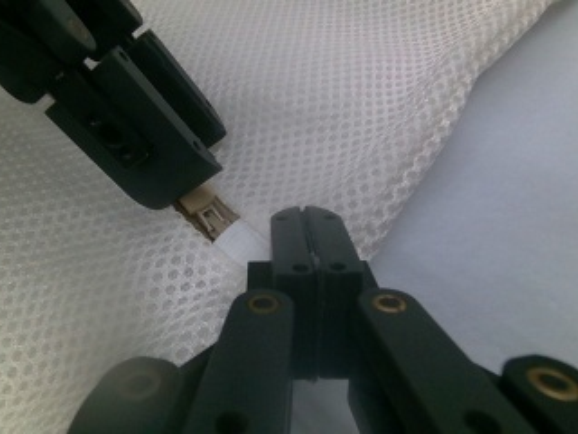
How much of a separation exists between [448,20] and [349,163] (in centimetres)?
10.6

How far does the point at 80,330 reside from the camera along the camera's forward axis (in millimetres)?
93

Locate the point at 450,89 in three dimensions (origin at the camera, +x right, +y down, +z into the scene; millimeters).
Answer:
(55, -44, 138)

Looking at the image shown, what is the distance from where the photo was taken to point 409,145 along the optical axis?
121mm

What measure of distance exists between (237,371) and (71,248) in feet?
0.245

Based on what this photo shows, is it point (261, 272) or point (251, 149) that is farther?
point (251, 149)

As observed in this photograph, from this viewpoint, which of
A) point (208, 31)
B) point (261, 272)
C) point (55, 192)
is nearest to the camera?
point (261, 272)

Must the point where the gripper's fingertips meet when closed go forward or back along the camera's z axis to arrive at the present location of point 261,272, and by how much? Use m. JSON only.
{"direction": "back", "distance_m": 0.031}

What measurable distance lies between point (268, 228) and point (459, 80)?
0.088 metres

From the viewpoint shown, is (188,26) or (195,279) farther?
(188,26)

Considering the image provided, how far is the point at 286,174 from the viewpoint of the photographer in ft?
0.404

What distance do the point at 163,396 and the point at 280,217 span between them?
0.176 feet

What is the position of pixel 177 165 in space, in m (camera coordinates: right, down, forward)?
(-0.027, -0.013, 0.095)

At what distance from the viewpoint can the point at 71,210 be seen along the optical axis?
113 mm

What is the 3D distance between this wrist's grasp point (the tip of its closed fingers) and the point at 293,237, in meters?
0.026

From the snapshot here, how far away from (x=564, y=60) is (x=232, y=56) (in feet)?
0.455

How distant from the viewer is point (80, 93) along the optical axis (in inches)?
3.16

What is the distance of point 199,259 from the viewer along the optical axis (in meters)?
0.100

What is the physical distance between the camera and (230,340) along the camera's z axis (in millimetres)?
59

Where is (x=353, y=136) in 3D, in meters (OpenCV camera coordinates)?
(0.021, -0.027, 0.132)

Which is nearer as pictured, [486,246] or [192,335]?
[192,335]

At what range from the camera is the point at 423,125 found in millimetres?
128

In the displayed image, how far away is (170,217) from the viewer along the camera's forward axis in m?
0.111

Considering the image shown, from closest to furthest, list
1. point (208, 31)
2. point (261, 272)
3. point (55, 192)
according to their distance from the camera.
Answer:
point (261, 272) → point (55, 192) → point (208, 31)

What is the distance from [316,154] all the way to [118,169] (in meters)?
0.062

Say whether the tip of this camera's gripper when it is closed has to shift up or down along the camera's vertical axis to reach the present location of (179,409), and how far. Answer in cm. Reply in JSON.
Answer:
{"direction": "down", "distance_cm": 1.9}

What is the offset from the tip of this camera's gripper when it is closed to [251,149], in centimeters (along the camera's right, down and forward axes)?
(-1.5, -2.9, 2.0)
